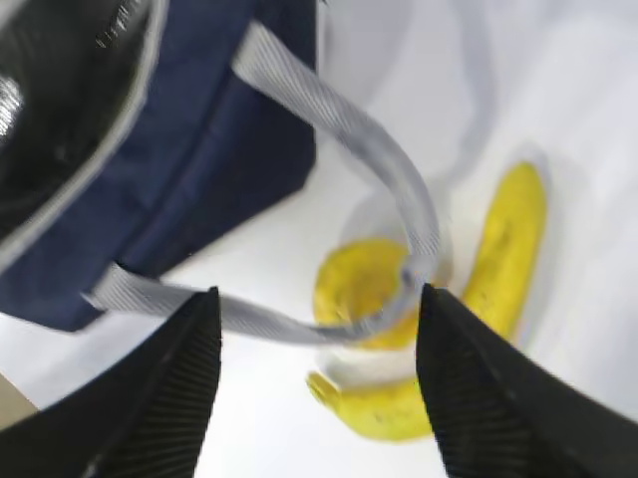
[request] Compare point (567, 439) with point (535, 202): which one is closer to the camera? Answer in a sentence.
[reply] The nearer one is point (567, 439).
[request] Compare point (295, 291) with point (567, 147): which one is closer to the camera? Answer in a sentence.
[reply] The nearer one is point (567, 147).
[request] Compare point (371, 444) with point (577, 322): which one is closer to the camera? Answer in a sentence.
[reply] The nearer one is point (577, 322).
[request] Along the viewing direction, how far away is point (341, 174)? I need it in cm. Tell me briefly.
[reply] Somewhere near 37 cm.
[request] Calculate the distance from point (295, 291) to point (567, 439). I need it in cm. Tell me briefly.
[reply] approx 32 cm
